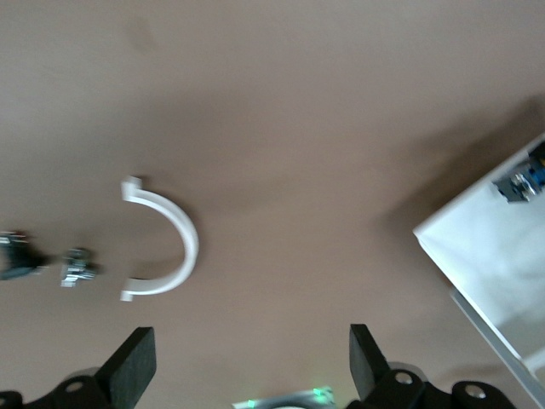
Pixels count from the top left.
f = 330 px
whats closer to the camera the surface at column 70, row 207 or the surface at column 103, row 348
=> The surface at column 70, row 207
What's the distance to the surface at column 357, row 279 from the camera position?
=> 51.3cm
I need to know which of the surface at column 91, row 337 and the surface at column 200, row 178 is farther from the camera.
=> The surface at column 91, row 337
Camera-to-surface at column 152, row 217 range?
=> 44.8cm
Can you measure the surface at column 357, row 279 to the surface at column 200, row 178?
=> 28.3cm
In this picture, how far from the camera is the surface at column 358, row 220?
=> 46.5cm
